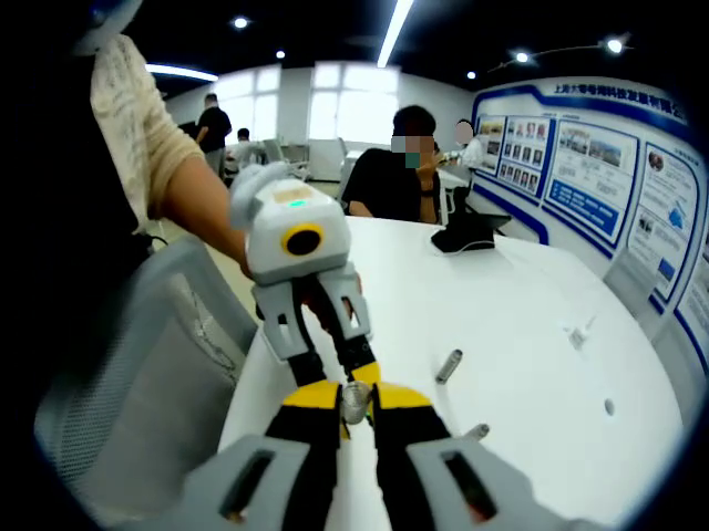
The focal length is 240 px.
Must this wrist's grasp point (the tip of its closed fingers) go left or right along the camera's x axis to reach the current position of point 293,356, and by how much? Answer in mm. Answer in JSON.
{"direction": "left", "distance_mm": 49}

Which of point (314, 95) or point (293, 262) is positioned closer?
point (293, 262)

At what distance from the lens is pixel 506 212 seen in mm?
2762

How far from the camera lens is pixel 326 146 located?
4.031 m

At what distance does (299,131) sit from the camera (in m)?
3.843

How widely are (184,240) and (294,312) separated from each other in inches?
7.19

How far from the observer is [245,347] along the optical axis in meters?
0.297

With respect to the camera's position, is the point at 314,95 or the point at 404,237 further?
the point at 314,95

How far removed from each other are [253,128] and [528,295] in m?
5.160

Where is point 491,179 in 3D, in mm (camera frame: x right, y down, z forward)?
(2138, -1512, 3083)

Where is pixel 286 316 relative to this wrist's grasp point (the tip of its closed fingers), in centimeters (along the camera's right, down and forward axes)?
(-5.6, -3.0, 3.7)

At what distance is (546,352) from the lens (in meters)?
0.293

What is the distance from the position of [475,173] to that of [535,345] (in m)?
4.194

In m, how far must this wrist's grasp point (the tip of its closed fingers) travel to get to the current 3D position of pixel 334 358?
0.165

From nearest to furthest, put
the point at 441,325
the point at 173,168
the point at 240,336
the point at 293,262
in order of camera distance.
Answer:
the point at 293,262
the point at 173,168
the point at 240,336
the point at 441,325

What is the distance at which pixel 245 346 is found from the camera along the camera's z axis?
297 millimetres

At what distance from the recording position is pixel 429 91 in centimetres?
330.3

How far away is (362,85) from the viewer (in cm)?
332.8

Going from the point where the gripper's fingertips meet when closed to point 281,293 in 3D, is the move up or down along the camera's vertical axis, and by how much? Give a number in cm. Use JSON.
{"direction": "up", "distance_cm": 4.7}

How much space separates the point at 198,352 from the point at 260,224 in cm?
23.2

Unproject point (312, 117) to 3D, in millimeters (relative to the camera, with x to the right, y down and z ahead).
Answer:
(-865, -3003, 3698)

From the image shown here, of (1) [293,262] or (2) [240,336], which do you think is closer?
(1) [293,262]

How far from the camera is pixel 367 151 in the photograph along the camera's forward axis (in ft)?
3.369

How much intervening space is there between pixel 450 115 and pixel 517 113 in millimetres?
1713

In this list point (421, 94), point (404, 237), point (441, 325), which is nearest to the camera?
point (441, 325)

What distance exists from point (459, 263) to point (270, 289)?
47.0 centimetres

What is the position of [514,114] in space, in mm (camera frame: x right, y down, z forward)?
(2250, -2295, 2182)
